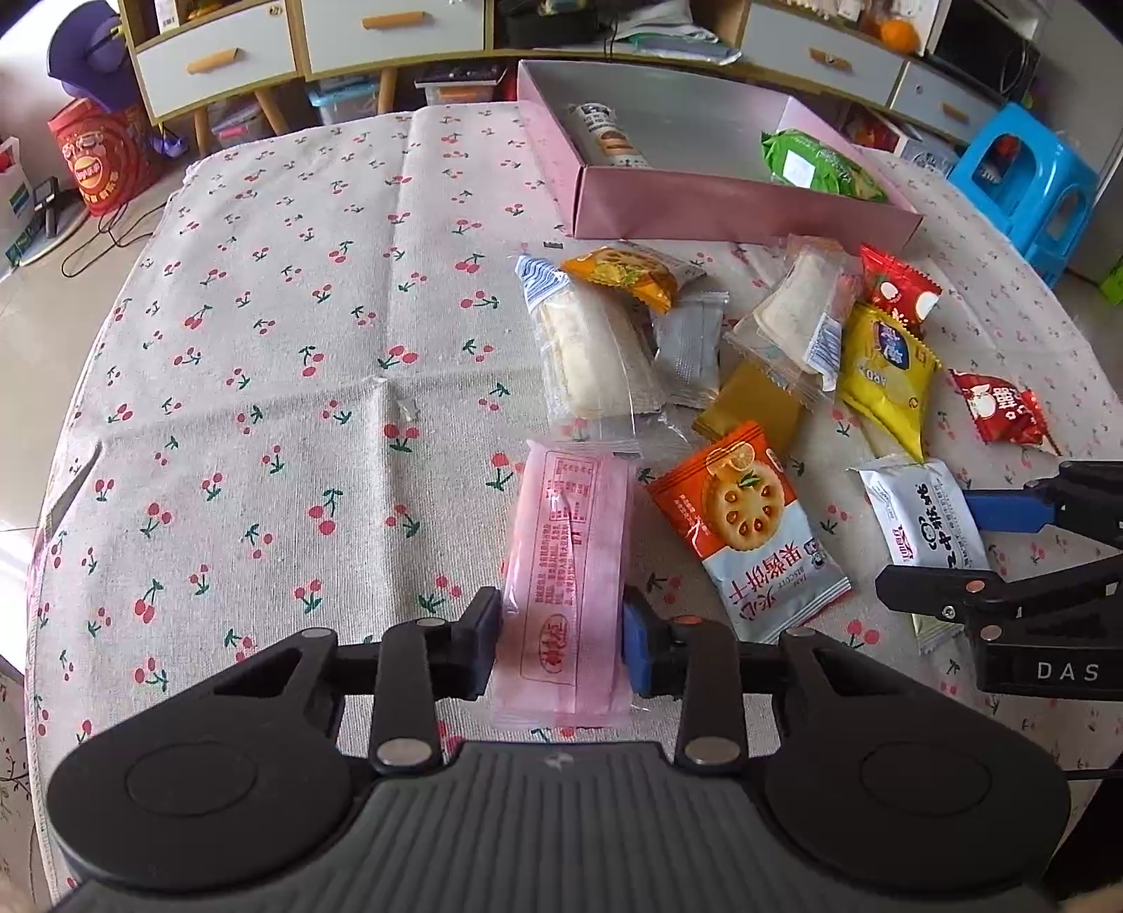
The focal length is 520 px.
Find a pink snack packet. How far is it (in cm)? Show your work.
Position in the image: (559, 667)
Endpoints: (505, 583), (623, 584)
Size in the image = sqrt((623 - 505)^2 + (584 - 583)^2) = 118 px
Real size ≈ 3.3 cm
Distance from the camera = focal length * real size / size in the image = 520 * 3.3 / 118 = 14.5 cm
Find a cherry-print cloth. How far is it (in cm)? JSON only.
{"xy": [306, 410], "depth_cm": 19.7}
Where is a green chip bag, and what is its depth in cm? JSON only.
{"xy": [797, 156], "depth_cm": 28.5}
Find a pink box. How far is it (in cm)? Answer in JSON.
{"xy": [707, 185], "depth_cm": 23.4}
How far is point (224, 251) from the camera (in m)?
0.250
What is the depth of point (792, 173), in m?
0.296
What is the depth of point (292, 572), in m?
0.166
